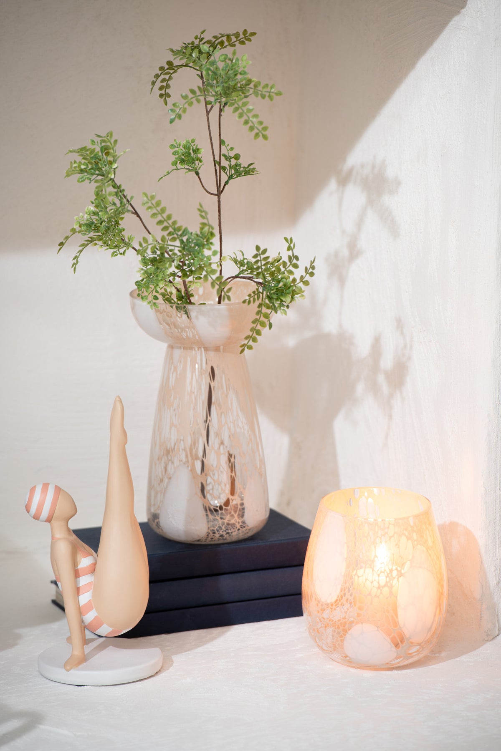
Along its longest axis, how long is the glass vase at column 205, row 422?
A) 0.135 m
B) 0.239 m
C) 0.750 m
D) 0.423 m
B
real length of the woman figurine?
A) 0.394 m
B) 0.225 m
B
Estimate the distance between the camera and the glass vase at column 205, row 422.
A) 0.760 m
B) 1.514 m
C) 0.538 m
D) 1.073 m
D
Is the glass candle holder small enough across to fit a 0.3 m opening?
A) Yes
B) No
A
